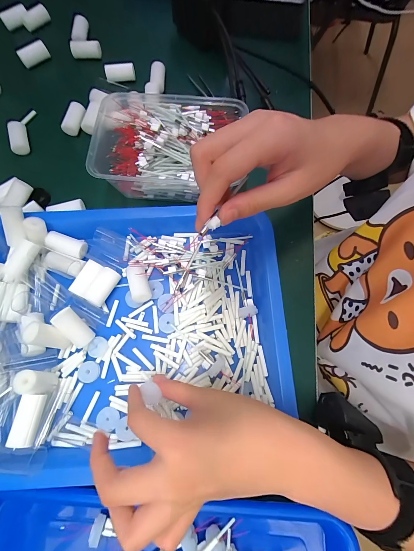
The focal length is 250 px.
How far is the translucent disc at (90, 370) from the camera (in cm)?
26.2
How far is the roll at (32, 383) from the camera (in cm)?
24.1
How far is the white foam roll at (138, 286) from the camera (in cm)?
27.8
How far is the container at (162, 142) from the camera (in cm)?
30.3
